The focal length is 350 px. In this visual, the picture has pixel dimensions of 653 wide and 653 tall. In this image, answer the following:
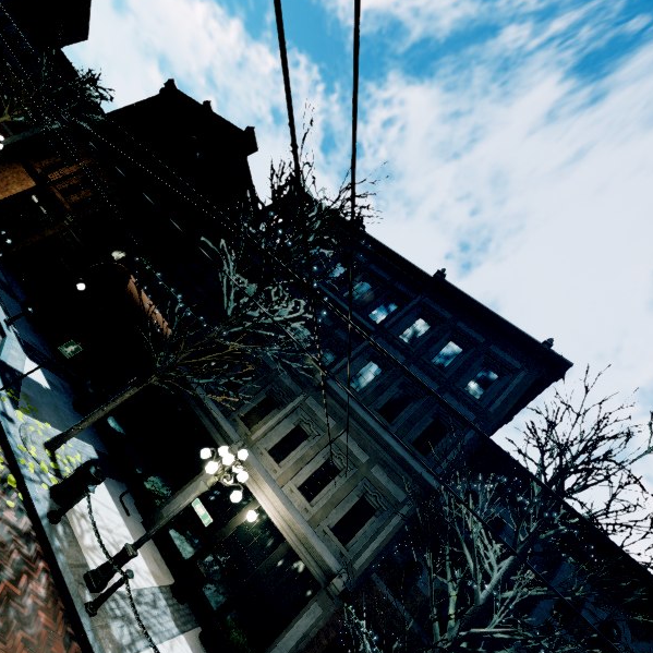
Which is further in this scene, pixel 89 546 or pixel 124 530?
pixel 124 530

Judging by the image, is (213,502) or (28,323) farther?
(28,323)

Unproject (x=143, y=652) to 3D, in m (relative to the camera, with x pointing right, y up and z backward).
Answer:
(-3.54, -6.32, -6.71)

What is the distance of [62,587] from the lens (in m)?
6.23

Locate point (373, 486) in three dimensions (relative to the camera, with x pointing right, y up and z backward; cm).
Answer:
(154, -520, -1115)

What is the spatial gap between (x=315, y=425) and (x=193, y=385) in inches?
195

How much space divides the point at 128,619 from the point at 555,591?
8194 millimetres

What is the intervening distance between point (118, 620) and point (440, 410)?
10.2m

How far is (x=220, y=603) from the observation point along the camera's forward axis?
31.6ft

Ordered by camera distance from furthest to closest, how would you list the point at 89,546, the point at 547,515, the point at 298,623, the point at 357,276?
the point at 357,276
the point at 298,623
the point at 89,546
the point at 547,515

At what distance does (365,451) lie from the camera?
11.6m

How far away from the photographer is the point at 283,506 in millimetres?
10568

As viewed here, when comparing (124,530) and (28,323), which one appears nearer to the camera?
(124,530)

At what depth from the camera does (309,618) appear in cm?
925

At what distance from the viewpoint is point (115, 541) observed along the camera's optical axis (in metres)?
8.68

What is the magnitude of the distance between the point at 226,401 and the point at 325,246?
9.04 metres

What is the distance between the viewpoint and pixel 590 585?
9578mm

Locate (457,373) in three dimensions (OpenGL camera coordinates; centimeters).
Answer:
(498, -179, -1307)

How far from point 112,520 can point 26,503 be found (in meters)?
2.81

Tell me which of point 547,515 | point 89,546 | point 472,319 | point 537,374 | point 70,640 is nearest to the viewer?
point 70,640

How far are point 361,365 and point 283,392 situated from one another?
125 inches

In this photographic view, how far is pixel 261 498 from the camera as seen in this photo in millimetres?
10886

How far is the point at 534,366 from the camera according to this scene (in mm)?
13070
